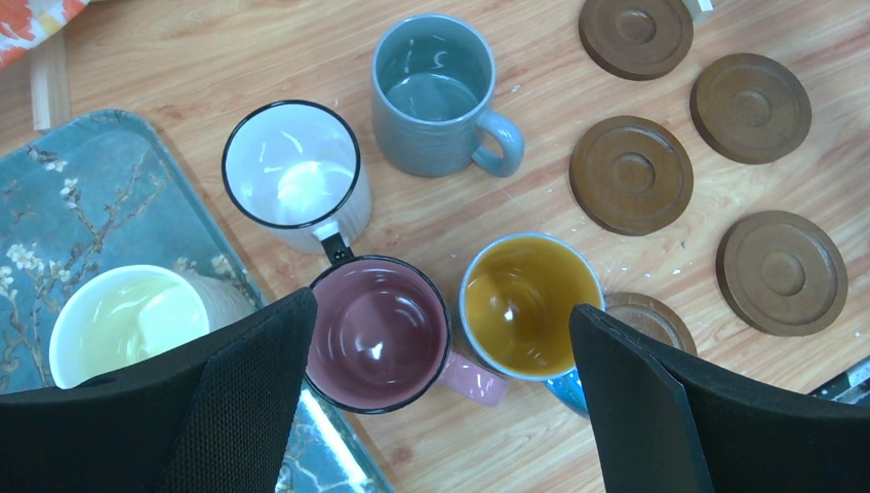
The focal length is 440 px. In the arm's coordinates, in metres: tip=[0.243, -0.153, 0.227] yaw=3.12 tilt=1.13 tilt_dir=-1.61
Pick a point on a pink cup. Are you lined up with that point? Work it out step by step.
Pink cup: pixel (382, 354)
Spot straight below the gripper: (433, 333)
Error right in the picture ≈ -0.039 m
Error up in the picture ≈ -0.011 m
Picture right, in the arm's axes = (cos(yaw), sin(yaw)) = (cos(3.12), sin(3.12)) = (-1.000, 0.022)
Picture up, in the arm's axes = (-sin(yaw), cos(yaw)) = (-0.022, -1.000)
Move = error right * picture right + error up * picture up = -0.039 * (-1.000, 0.022) + (-0.011) * (-0.022, -1.000) = (0.039, 0.010) m
New position = tip + move = (0.243, -0.153) + (0.039, 0.010) = (0.282, -0.143) m
Length of the move = sqrt(0.039^2 + 0.010^2) = 0.040 m
Lined up (within 0.02 m)? 0.040 >= 0.02, so no
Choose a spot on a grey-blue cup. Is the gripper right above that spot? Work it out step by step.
Grey-blue cup: pixel (433, 66)
Spot straight below the gripper: (433, 333)
Error right in the picture ≈ -0.006 m
Error up in the picture ≈ 0.233 m
Picture right, in the arm's axes = (cos(yaw), sin(yaw)) = (cos(3.12), sin(3.12)) = (-1.000, 0.022)
Picture up, in the arm's axes = (-sin(yaw), cos(yaw)) = (-0.022, -1.000)
Move = error right * picture right + error up * picture up = -0.006 * (-1.000, 0.022) + 0.233 * (-0.022, -1.000) = (0.001, -0.233) m
New position = tip + move = (0.243, -0.153) + (0.001, -0.233) = (0.244, -0.386) m
Length of the move = sqrt(0.001^2 + (-0.233)^2) = 0.233 m
Lined up (within 0.02 m)? 0.233 >= 0.02, so no
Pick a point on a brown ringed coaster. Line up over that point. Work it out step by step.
Brown ringed coaster: pixel (781, 267)
Spot straight below the gripper: (433, 333)
Error right in the picture ≈ 0.303 m
Error up in the picture ≈ 0.071 m
Picture right, in the arm's axes = (cos(yaw), sin(yaw)) = (cos(3.12), sin(3.12)) = (-1.000, 0.022)
Picture up, in the arm's axes = (-sin(yaw), cos(yaw)) = (-0.022, -1.000)
Move = error right * picture right + error up * picture up = 0.303 * (-1.000, 0.022) + 0.071 * (-0.022, -1.000) = (-0.305, -0.064) m
New position = tip + move = (0.243, -0.153) + (-0.305, -0.064) = (-0.062, -0.217) m
Length of the move = sqrt((-0.305)^2 + (-0.064)^2) = 0.312 m
Lined up to begin with (within 0.02 m)? 0.312 >= 0.02, so no
